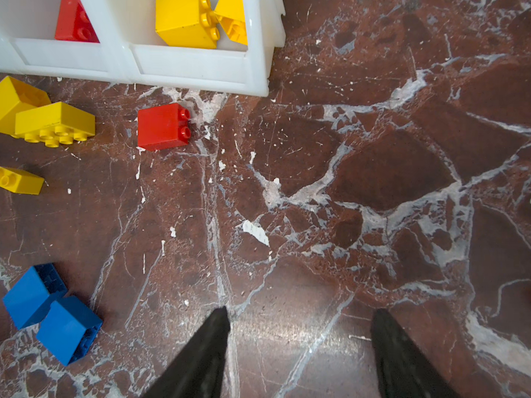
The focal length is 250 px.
Which horizontal direction in the camera image points from the small yellow brick at [56, 123] toward the square yellow brick at [185, 22]: right or left?
1: left
2: right
2
Suppose a caption reads 'the square yellow brick at [185, 22] appears on the right side of the small yellow brick at [56, 123]'. Is the caption correct?
1: yes
2: no
1
